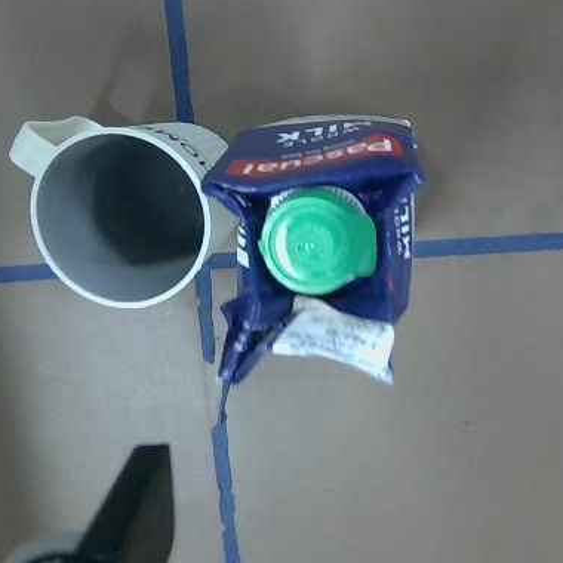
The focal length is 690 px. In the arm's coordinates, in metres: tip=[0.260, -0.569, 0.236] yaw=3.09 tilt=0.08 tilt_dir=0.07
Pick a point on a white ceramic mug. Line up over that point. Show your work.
White ceramic mug: pixel (126, 225)
Going straight down, the gripper lands at: (384, 261)
Error right in the picture ≈ -0.142 m
Error up in the picture ≈ 0.026 m
Picture right, in the arm's axes = (cos(yaw), sin(yaw)) = (cos(3.09), sin(3.09)) = (-0.999, 0.052)
Picture up, in the arm's axes = (-sin(yaw), cos(yaw)) = (-0.052, -0.999)
Move = error right * picture right + error up * picture up = -0.142 * (-0.999, 0.052) + 0.026 * (-0.052, -0.999) = (0.141, -0.033) m
Goal = tip + move = (0.260, -0.569) + (0.141, -0.033) = (0.401, -0.602) m
Length of the move = sqrt(0.141^2 + (-0.033)^2) = 0.145 m
Lined up before the move (within 0.02 m)? 0.145 >= 0.02, so no
